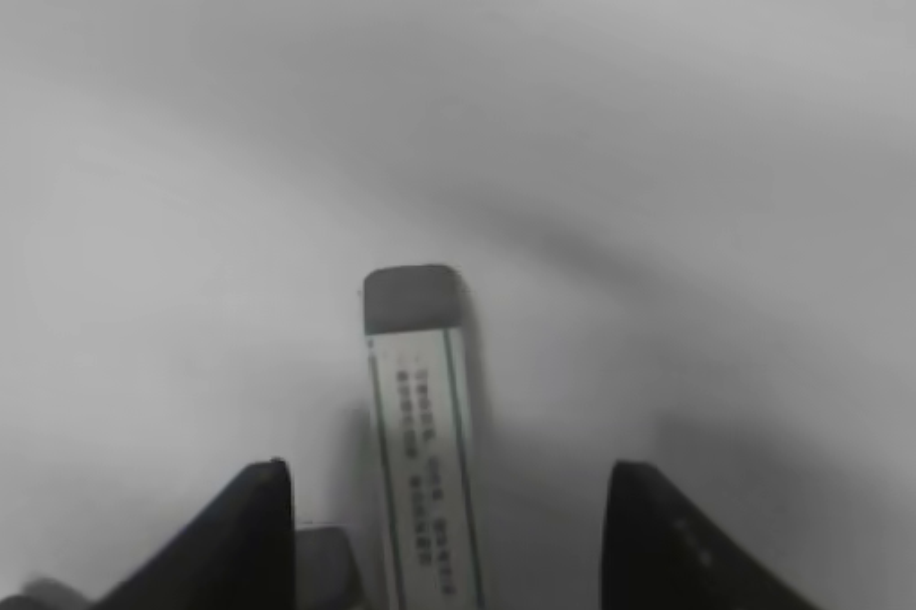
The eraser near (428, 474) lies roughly 2.3 centimeters from the fingertips.
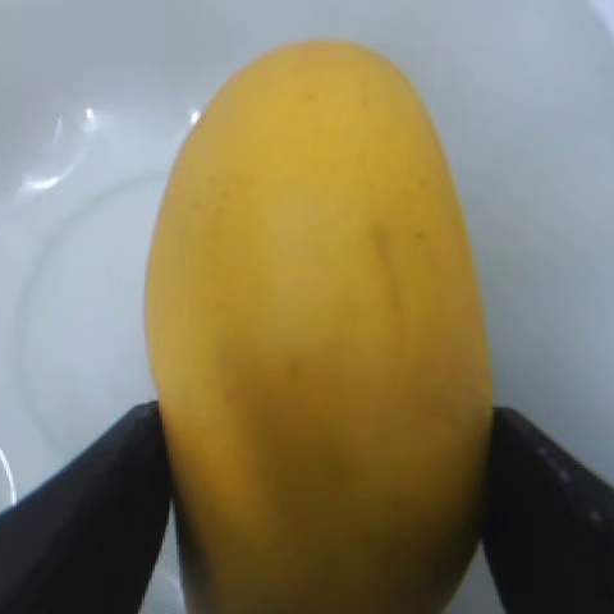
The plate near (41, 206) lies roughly 10.7 centimeters from the fingertips.
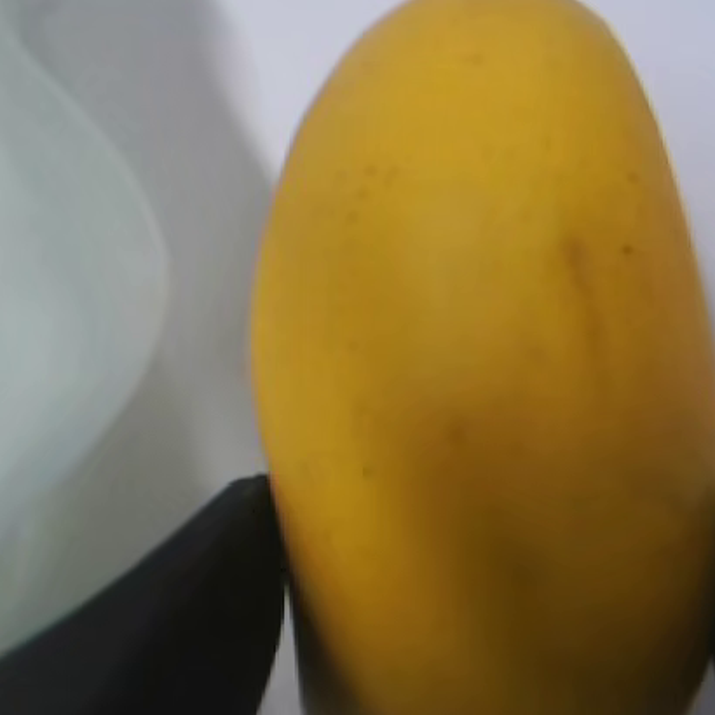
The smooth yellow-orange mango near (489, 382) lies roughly 4.5 centimeters from the fingertips.
